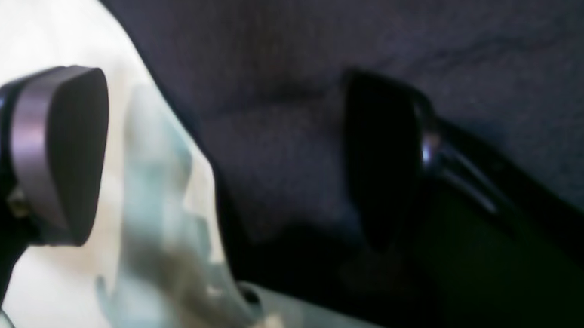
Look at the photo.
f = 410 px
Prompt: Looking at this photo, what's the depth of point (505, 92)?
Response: 12.1 centimetres

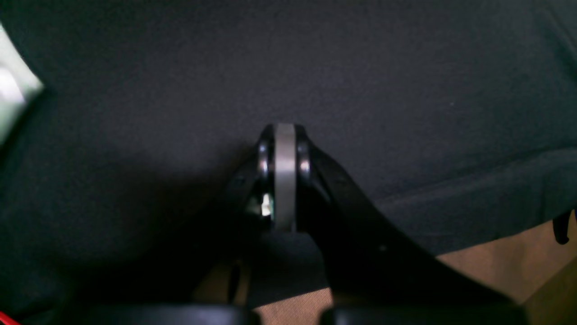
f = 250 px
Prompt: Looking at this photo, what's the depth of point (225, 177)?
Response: 16.4 centimetres

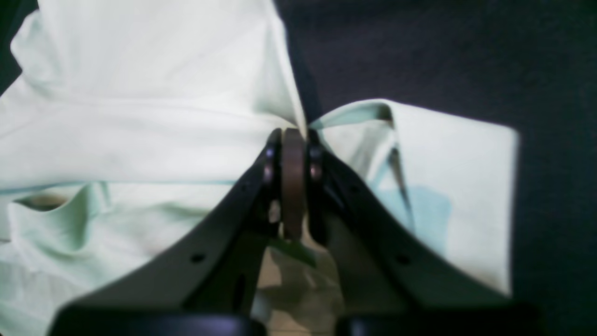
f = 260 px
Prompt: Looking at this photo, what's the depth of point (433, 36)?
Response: 12.5 centimetres

